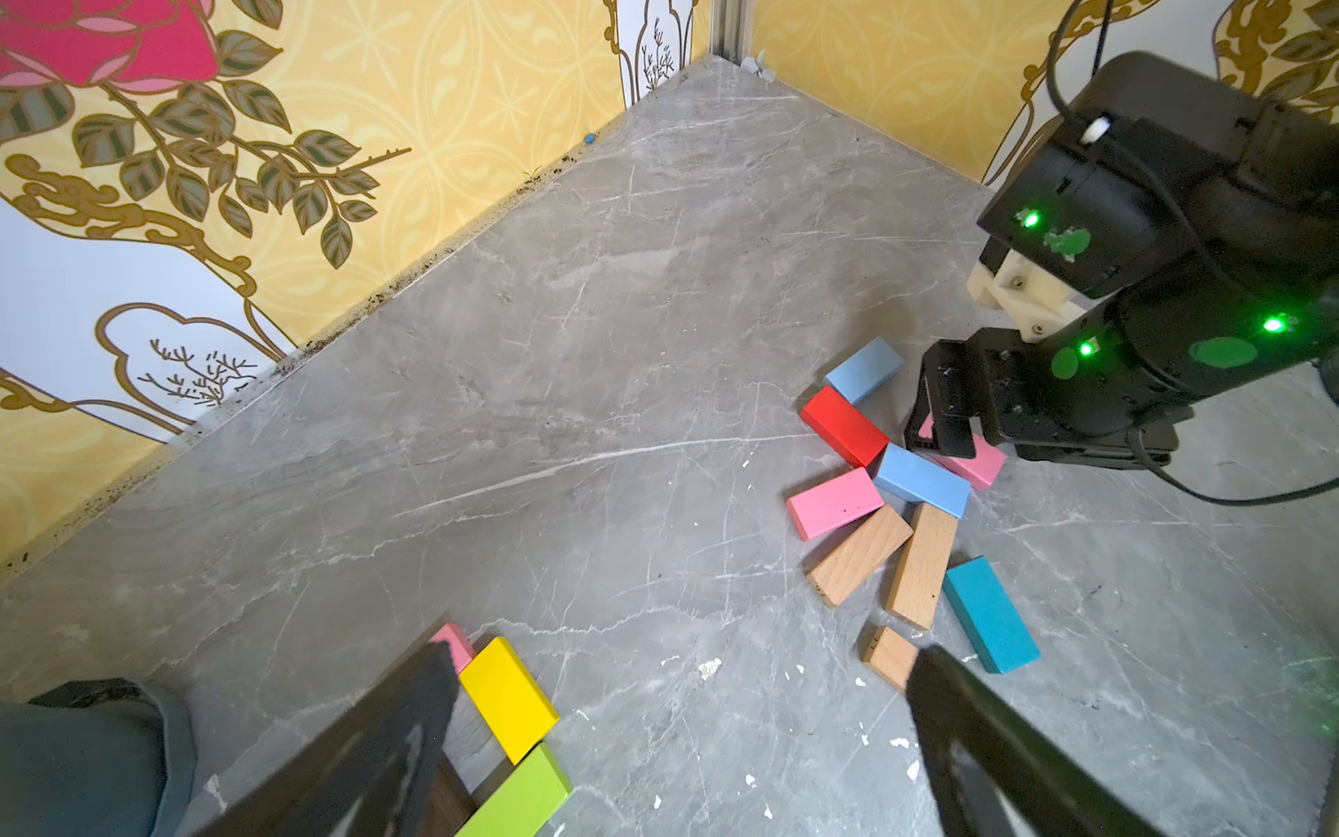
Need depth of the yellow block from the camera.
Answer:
11.1 in
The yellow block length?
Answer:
2.4 in
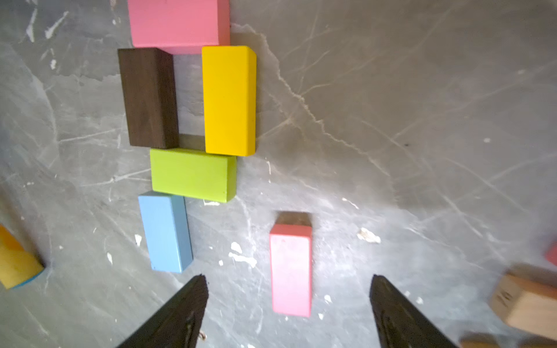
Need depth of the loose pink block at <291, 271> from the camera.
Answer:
5.4 in
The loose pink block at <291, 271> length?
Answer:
2.5 in
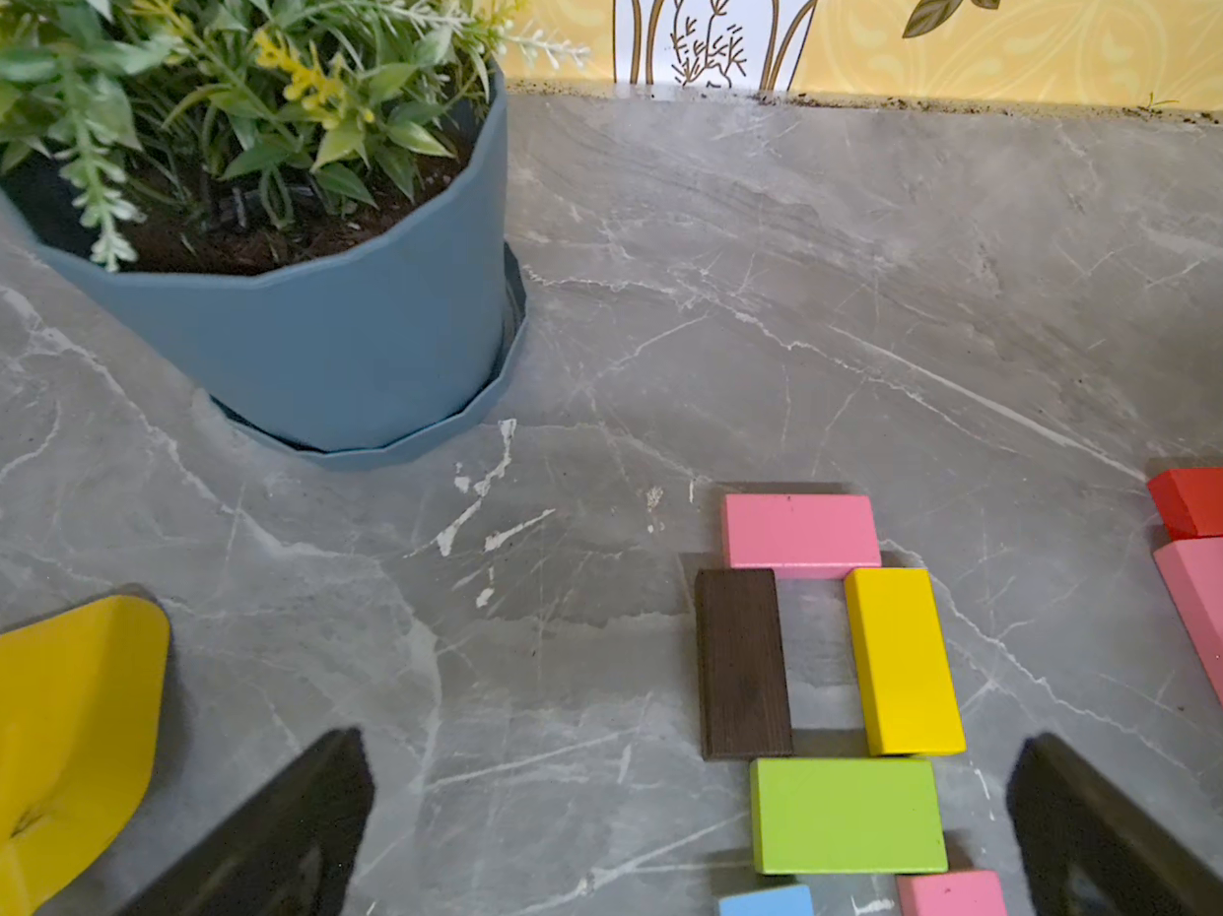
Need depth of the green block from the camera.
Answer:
8.3 in
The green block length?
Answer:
2.4 in
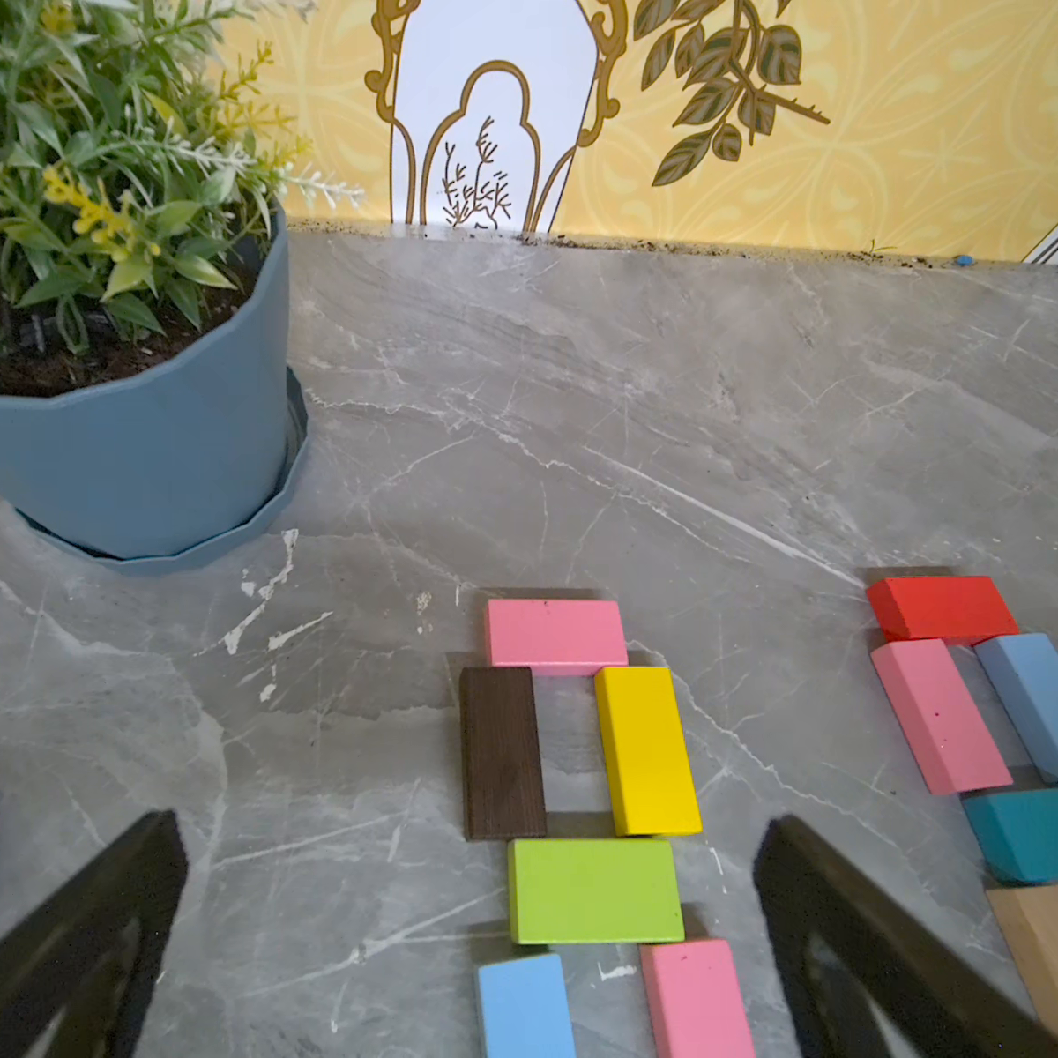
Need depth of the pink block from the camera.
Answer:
10.1 in
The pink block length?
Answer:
2.4 in
